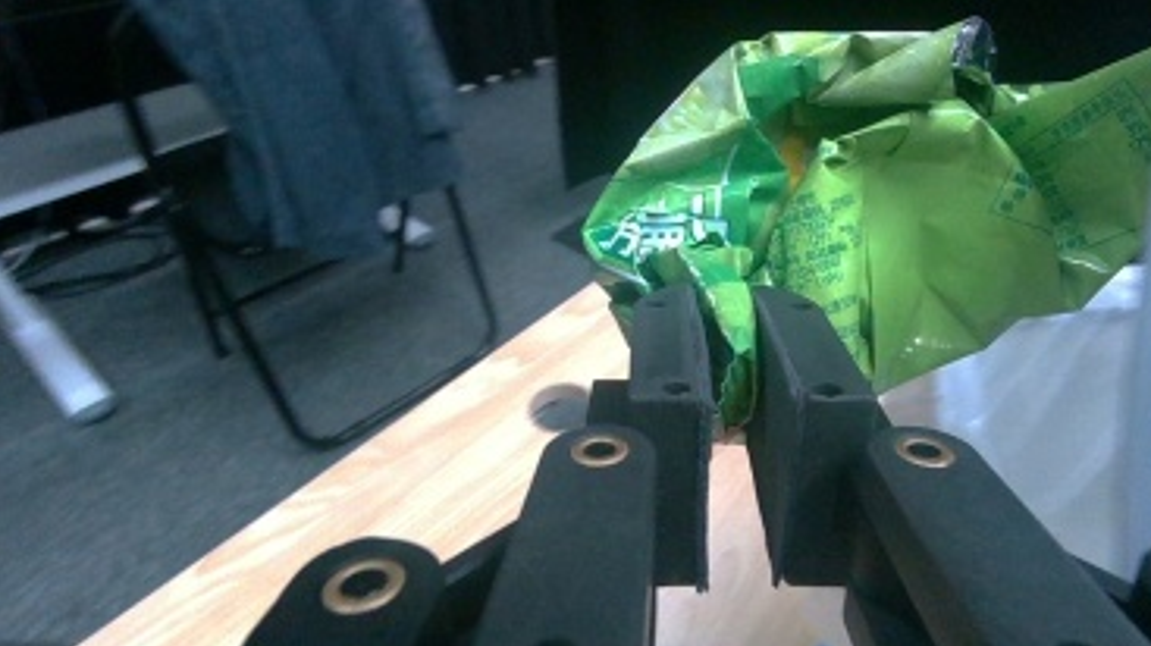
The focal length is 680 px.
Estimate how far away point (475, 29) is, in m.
2.583
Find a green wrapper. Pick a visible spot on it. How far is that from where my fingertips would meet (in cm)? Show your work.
Where the fingertips would meet: pixel (716, 368), depth ≈ 11.4 cm
Green wrapper: pixel (920, 192), depth ≈ 12.5 cm
Ahead = object depth - fingertip depth = 12.5 - 11.4 = 1.1 cm
Right of the fingertips ≈ 3.9 cm
Down from the fingertips ≈ -3.2 cm
Distance = √(ahead² + right² + down²) = √(1.1² + 3.9² + (-3.2)²) = 5.2 cm
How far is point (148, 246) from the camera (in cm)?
179.5
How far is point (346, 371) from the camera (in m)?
1.452
